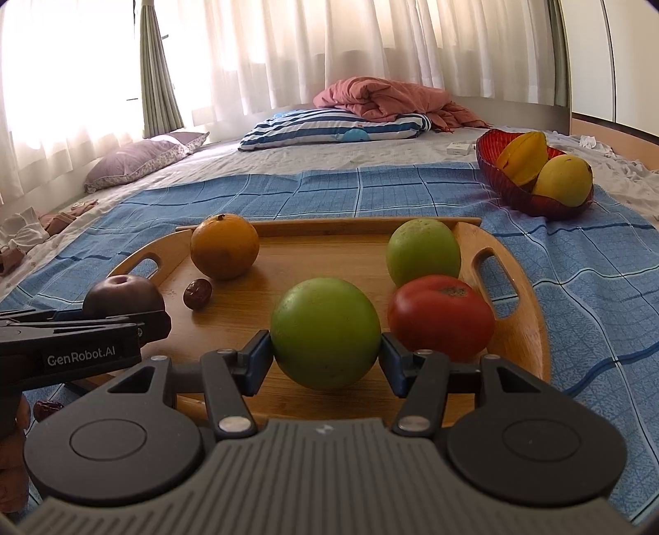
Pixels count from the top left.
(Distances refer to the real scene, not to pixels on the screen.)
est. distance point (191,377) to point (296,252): 23.5 cm.
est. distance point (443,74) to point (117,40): 182.7 cm.
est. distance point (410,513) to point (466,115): 151.6 cm.
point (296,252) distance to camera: 31.5 cm.
